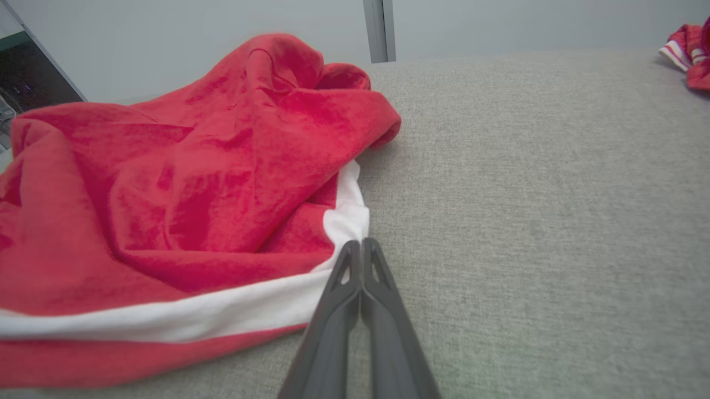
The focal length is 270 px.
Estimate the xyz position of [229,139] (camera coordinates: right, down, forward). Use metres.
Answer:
(-0.063, -0.042, 0.139)

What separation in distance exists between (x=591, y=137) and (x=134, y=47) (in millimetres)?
1019

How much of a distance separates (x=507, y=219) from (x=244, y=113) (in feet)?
0.462

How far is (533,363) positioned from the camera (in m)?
0.087

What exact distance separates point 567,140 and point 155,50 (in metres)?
0.954

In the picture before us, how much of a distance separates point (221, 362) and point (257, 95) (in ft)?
0.378

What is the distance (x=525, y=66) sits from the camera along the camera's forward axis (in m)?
0.242

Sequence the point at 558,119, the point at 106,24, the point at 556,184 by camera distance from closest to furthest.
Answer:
the point at 556,184, the point at 558,119, the point at 106,24

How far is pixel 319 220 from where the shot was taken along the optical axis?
11.4 cm

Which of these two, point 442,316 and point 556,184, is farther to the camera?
point 556,184

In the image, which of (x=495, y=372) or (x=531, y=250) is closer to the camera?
(x=495, y=372)

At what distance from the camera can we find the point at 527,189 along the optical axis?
132 mm

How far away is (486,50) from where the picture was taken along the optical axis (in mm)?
535

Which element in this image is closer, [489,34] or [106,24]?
[489,34]

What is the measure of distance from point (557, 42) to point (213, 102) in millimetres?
628

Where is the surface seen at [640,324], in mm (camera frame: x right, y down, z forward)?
(97, 35, 87)

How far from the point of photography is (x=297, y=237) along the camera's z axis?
0.116 metres

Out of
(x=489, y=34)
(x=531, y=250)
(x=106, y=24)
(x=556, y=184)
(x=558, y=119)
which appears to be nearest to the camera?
(x=531, y=250)

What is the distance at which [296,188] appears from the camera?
117mm

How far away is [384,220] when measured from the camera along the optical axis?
135 millimetres

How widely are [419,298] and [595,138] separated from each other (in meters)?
0.142

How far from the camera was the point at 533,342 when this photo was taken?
0.297 ft

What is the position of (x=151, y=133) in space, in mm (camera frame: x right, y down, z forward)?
(-126, -55, 169)
